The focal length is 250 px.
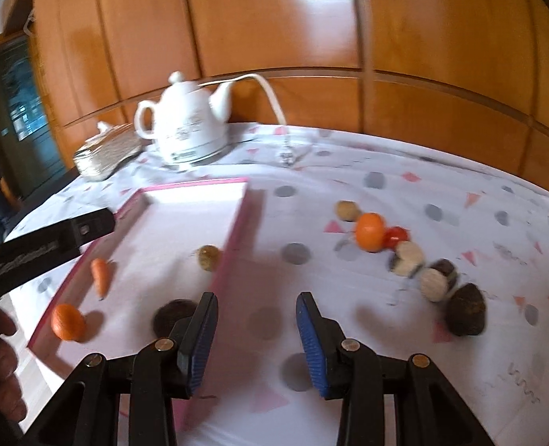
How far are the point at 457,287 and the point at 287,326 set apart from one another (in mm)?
183

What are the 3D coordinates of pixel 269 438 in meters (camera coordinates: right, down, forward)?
(0.000, 0.143, 0.116)

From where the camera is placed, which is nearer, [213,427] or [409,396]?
[409,396]

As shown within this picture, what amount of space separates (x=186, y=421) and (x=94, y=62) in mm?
1055

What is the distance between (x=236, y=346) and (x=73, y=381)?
143 millimetres

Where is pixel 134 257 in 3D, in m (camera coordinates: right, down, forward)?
(-0.172, 0.041, 0.263)

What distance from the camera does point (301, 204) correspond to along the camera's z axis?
0.317 metres

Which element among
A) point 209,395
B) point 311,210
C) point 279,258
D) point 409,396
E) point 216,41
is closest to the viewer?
point 409,396

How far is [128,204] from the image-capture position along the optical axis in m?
0.322

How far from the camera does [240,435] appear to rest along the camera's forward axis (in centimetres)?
11.7

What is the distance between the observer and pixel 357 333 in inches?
6.97

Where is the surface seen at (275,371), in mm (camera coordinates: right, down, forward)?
(2, 109, 156)

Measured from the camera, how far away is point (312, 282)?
0.725 feet

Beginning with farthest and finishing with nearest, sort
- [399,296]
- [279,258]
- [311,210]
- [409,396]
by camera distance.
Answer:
[311,210] > [279,258] > [399,296] > [409,396]

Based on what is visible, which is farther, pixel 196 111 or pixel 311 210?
pixel 196 111

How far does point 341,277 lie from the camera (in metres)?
0.224

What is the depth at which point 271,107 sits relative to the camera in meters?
0.504

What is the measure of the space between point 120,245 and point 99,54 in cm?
79.8

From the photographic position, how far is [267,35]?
397mm

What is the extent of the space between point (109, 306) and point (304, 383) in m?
0.208

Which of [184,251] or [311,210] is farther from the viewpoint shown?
[311,210]

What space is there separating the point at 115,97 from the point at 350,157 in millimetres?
805

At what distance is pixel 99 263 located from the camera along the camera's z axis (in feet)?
0.763
